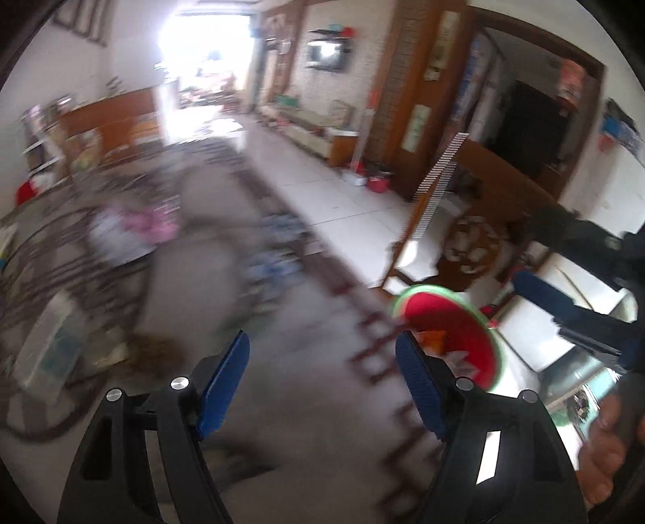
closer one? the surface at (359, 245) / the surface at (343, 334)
surface at (343, 334)
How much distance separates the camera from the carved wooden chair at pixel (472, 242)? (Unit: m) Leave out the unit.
0.563
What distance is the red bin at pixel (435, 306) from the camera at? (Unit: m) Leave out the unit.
0.462
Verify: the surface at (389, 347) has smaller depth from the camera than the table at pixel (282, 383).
No.
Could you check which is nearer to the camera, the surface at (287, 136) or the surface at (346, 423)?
surface at (346, 423)
